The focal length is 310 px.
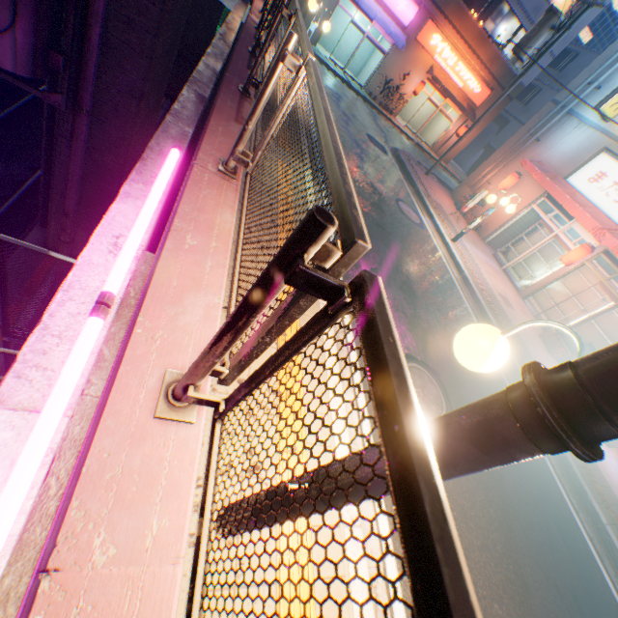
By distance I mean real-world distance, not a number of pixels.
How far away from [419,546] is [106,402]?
1.46m

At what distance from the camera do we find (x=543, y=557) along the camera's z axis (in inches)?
181

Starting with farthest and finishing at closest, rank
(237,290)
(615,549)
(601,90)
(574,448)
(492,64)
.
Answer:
1. (492,64)
2. (601,90)
3. (615,549)
4. (237,290)
5. (574,448)

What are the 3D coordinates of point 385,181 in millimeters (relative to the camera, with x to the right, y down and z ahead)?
(2979, -4966, 11992)

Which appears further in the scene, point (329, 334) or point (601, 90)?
point (601, 90)

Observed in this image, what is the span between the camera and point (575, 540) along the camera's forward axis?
5383mm

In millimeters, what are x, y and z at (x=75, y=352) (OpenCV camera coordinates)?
(-1270, 239, 1683)

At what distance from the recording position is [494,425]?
0.95 metres

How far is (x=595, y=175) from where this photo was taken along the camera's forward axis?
1237cm

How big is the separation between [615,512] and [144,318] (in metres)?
9.74

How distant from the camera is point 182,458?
149 cm

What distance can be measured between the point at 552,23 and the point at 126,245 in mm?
18151

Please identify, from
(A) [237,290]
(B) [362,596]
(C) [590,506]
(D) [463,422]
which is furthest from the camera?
(C) [590,506]

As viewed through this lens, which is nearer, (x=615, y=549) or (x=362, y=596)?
(x=362, y=596)

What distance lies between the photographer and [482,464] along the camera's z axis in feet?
3.27

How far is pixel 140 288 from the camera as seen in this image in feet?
9.75

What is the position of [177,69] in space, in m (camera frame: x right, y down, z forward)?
(-7.14, -13.01, 16.75)

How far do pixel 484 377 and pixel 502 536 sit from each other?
339cm

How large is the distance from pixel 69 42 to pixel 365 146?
36.9 ft

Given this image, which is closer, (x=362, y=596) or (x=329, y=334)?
(x=362, y=596)

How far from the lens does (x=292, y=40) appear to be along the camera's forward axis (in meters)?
2.44

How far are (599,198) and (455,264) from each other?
22.6 ft

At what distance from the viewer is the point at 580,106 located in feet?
44.4
